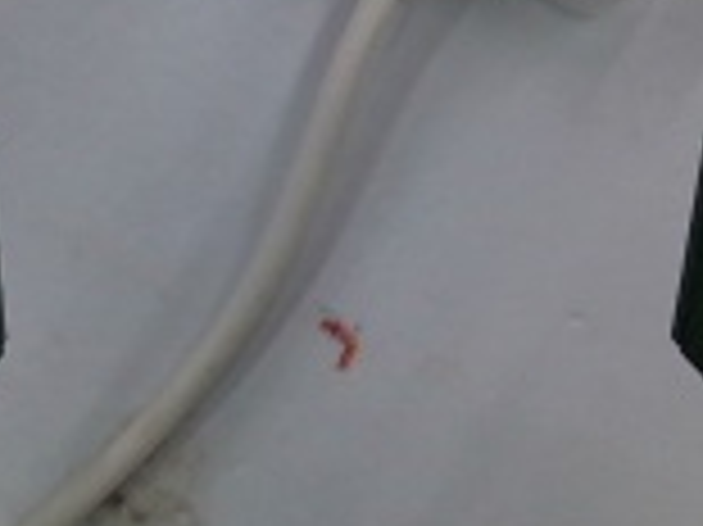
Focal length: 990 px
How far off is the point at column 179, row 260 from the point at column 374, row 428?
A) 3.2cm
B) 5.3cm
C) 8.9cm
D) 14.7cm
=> B
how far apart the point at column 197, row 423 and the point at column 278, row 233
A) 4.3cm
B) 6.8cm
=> A
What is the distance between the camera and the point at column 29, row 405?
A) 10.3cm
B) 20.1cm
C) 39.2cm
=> B
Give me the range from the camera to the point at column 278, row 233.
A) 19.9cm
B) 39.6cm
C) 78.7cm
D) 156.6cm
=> A
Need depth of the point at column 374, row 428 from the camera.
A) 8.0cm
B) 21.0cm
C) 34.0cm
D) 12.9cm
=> B
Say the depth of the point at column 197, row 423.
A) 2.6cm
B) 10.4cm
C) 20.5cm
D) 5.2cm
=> C
